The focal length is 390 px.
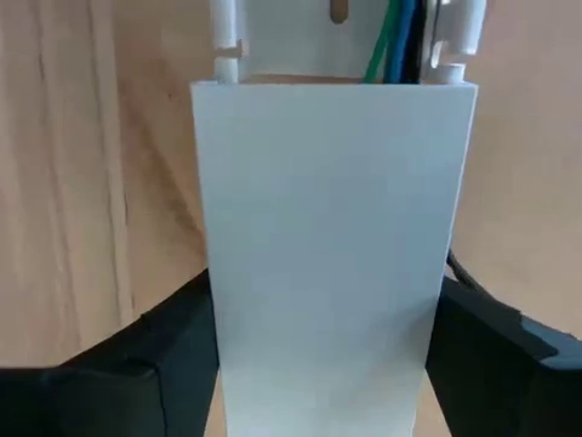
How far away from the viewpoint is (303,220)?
0.08m

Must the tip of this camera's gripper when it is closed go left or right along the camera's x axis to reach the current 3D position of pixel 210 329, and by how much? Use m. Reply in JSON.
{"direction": "left", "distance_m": 0.027}

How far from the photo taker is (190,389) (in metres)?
0.07

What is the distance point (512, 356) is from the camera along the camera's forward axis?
6.2cm

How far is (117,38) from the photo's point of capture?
9.7 centimetres

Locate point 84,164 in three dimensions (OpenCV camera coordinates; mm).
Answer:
(-61, -16, 114)

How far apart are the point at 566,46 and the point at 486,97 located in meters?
0.02

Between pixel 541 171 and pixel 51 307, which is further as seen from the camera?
pixel 51 307

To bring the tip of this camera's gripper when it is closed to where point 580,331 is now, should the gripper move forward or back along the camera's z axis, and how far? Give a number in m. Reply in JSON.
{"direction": "forward", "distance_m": 0.029}

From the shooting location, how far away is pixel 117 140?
109 millimetres

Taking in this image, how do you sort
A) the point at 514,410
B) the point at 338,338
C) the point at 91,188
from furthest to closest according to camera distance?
the point at 91,188, the point at 338,338, the point at 514,410

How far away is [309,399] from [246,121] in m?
0.07

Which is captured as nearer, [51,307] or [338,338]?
[338,338]

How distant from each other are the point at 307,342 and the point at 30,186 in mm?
96

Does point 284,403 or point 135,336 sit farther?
point 284,403

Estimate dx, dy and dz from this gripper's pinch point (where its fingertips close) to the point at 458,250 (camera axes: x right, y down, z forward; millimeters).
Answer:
(43, -8, 14)

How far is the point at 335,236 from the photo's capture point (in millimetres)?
78

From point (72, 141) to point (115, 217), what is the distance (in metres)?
0.03

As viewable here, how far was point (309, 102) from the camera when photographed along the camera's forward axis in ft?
0.22

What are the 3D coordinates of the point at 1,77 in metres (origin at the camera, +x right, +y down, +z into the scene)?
(-0.077, -0.038, 0.103)

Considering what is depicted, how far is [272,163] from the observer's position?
0.07 meters

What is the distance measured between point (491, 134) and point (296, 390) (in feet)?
0.27

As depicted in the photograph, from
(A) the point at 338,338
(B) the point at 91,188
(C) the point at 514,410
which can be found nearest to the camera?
(C) the point at 514,410

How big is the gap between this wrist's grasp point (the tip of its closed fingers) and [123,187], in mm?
67

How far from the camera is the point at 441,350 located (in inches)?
3.29

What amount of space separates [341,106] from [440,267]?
0.04 metres

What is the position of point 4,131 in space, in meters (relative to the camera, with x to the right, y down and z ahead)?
(-0.081, -0.025, 0.110)
